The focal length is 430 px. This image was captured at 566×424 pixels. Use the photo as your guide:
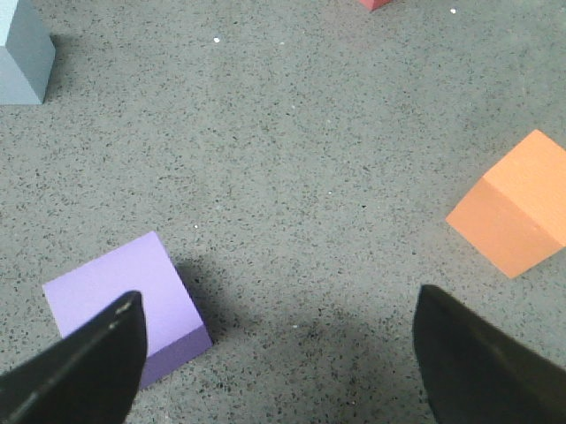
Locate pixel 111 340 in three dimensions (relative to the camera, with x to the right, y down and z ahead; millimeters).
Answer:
(-33, 27, 85)

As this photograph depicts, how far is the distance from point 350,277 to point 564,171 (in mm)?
148

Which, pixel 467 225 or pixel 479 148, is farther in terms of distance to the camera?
pixel 479 148

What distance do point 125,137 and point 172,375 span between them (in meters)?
0.181

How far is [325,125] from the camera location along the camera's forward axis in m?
0.355

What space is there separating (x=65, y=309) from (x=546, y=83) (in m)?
0.418

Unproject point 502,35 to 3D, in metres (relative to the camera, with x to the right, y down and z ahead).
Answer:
(0.212, -0.158, 0.418)

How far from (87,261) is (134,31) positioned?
8.52 inches

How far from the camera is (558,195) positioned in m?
0.264

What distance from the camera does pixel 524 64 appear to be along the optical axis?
402mm

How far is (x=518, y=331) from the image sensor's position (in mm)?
286

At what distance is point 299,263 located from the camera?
0.299 metres

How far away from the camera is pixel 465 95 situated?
38.0cm

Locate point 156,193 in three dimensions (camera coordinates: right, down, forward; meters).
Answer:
(-0.089, -0.006, 0.317)

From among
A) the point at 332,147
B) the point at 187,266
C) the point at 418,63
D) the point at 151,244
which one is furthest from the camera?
the point at 418,63

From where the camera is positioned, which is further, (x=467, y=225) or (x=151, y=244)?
(x=467, y=225)

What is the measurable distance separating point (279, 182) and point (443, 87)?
176 millimetres

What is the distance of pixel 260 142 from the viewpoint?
13.52 inches

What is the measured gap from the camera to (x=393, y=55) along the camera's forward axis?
0.398 m

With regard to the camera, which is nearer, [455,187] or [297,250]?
[297,250]

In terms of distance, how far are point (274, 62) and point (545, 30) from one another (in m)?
0.270

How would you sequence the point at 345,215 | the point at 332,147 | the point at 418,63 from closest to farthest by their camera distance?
the point at 345,215
the point at 332,147
the point at 418,63

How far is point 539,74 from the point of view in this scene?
39.7cm
